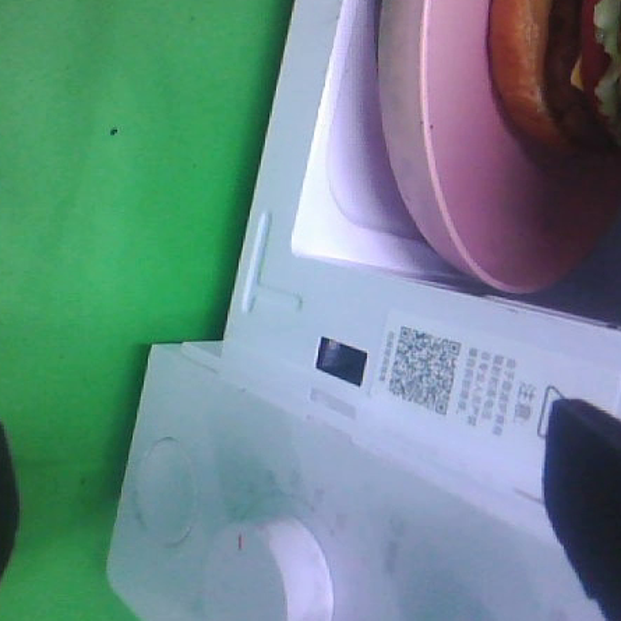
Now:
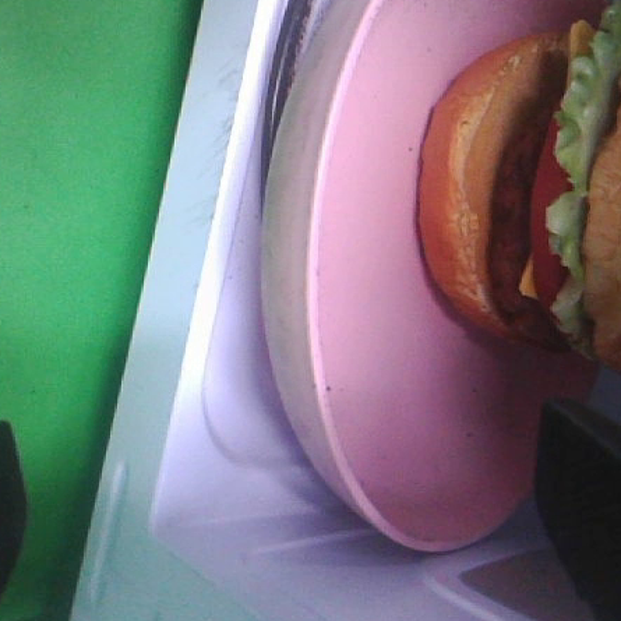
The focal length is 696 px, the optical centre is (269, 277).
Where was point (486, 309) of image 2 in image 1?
[541, 109]
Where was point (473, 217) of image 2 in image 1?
[535, 27]
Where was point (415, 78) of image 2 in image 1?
out of view
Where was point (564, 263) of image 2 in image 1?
[606, 50]
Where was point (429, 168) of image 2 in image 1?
out of view
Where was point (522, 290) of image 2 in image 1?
[572, 82]
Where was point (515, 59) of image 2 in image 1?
out of view
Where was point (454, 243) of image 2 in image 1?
[519, 49]
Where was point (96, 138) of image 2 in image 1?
out of view
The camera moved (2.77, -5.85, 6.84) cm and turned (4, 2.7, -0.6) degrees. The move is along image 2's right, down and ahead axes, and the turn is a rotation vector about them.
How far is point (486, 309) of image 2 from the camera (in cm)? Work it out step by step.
Match in image 1: (541, 109)
Lens distortion: small
With the camera's turn undone = (541, 109) rotated by (-4, -2.7, 0.6) degrees = (502, 165)
Parallax in y = 165 - 309 = -144 px
Pixels from centre = 165 - 277 = -112 px
Depth = (focal length · move down - pixels from centre · move ahead) / parallax = (696 · (-5.85) - (-112) · 6.84) / (-144) = (-4071.6 - (-766.08)) / (-144) = -3305.52 / (-144) = 23.0 cm
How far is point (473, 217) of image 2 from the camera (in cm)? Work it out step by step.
Match in image 1: (535, 27)
Lens distortion: small
With the camera's turn undone = (535, 27) rotated by (-4, -2.7, 0.6) degrees = (495, 87)
Parallax in y = 87 - 217 = -130 px
Pixels from centre = 87 - 277 = -190 px
Depth = (focal length · move down - pixels from centre · move ahead) / parallax = (696 · (-5.85) - (-190) · 6.84) / (-130) = (-4071.6 - (-1299.6)) / (-130) = -2772 / (-130) = 21.3 cm
